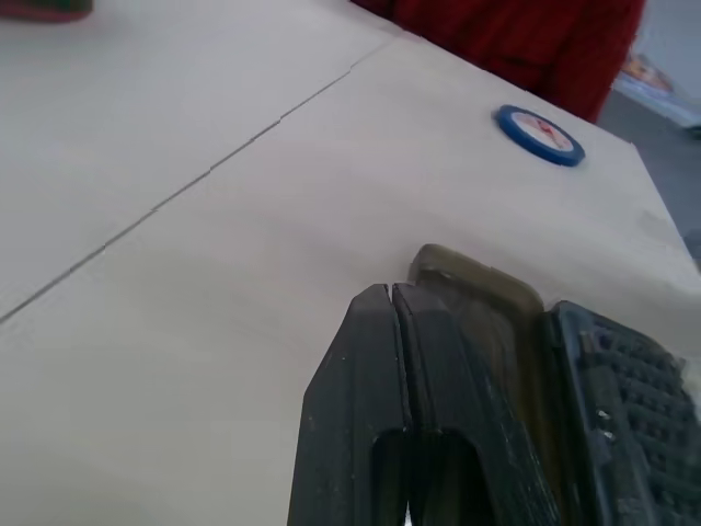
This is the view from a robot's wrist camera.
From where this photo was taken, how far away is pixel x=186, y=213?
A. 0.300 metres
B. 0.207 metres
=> B
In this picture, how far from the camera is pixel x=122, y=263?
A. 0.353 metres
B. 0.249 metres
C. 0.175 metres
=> C
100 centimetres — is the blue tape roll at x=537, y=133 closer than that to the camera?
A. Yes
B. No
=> A
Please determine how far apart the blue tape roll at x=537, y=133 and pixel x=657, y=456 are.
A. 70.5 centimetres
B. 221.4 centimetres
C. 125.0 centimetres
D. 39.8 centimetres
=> D
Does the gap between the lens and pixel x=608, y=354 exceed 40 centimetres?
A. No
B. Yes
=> A
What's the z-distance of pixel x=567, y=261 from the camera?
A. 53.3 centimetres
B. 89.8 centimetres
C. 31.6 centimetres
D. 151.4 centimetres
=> C
